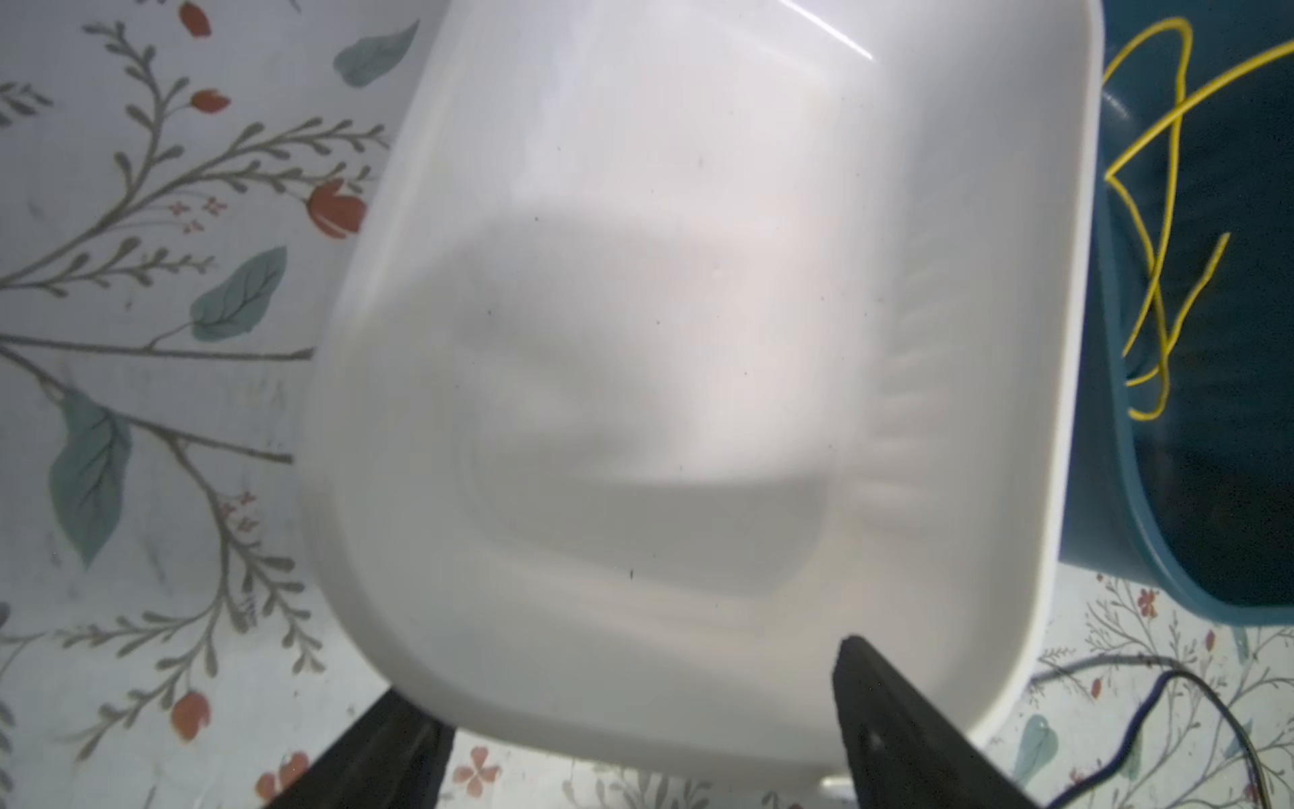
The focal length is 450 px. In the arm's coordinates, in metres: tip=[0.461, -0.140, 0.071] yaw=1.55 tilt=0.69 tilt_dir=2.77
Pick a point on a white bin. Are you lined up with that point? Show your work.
White bin: pixel (701, 280)
Going straight down, the gripper lands at: (601, 610)
Offset right in the image ≈ 0.032 m
Offset up in the image ≈ 0.101 m
Image right, in the arm's axes = (cos(yaw), sin(yaw)) = (cos(1.55), sin(1.55)) = (0.021, 1.000)
Image up, in the arm's axes = (-sin(yaw), cos(yaw)) = (-1.000, 0.021)
Move = offset right · image right + offset up · image up = 0.032 · (0.021, 1.000) + 0.101 · (-1.000, 0.021) = (-0.100, 0.034) m
Goal = tip + move = (0.461, -0.140) + (-0.100, 0.034) = (0.361, -0.106) m
Distance to move = √((-0.100)² + 0.034²) = 0.106 m
Lined up (within 0.02 m)? 0.106 ≥ 0.02, so no
